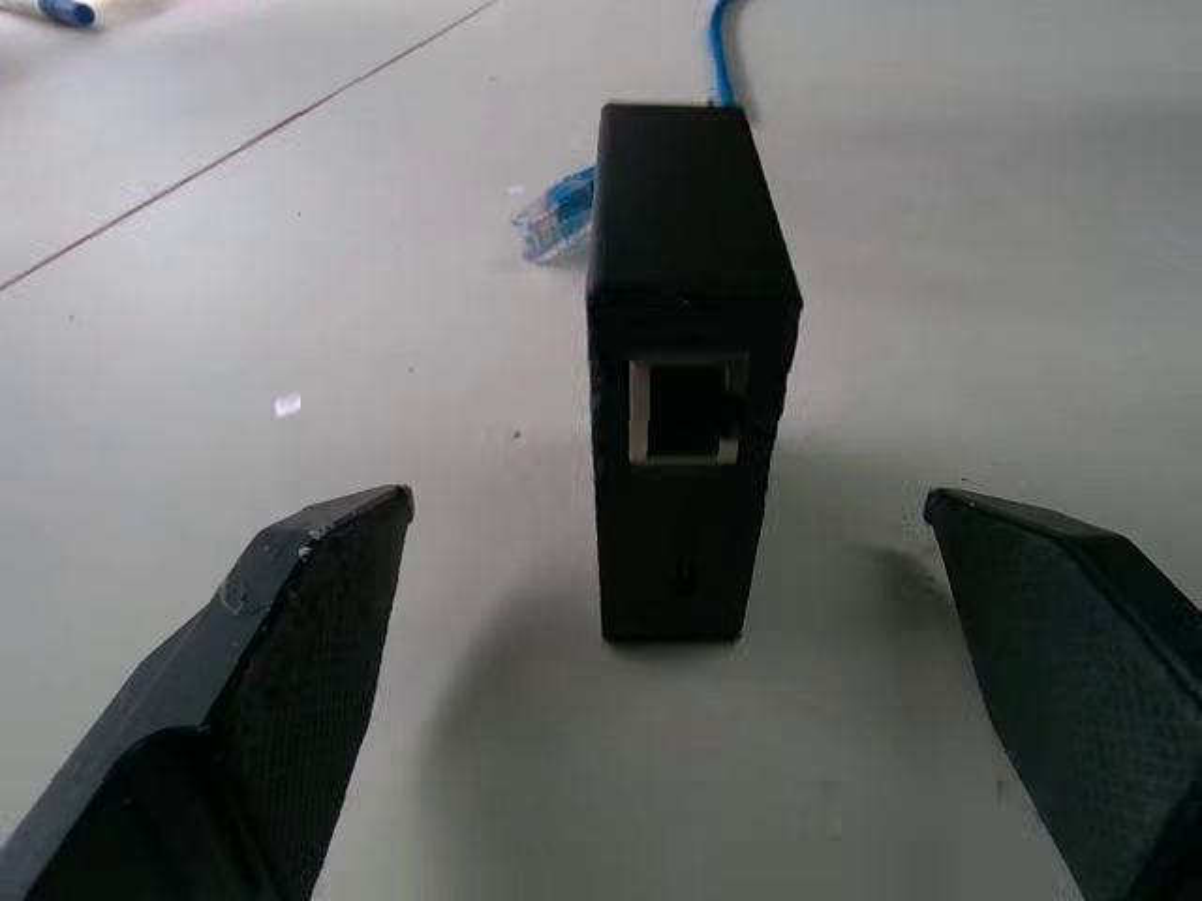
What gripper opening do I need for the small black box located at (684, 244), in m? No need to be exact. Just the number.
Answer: 0.02
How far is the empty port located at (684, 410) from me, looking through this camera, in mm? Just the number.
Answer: 78
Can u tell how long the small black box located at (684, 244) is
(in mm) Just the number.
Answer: 71
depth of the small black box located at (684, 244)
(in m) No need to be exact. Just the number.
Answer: 0.08
